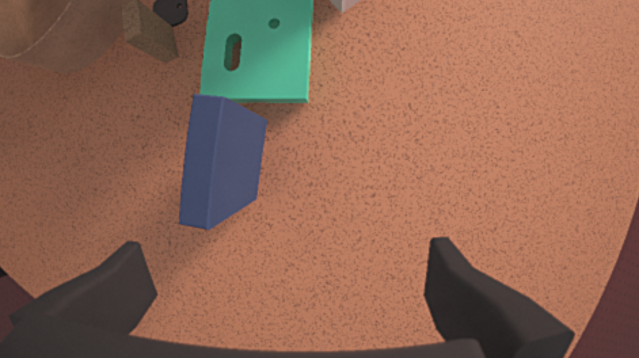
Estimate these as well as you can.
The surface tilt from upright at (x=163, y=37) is 0°.
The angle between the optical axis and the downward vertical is 5°.
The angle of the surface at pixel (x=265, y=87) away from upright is 90°.
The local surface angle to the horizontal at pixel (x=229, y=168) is 90°.
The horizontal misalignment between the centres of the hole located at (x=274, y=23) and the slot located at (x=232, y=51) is 3cm.
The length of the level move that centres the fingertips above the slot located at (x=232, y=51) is 10cm.
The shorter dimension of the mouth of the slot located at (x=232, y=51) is 1cm.
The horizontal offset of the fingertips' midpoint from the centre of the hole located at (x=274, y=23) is 11cm.
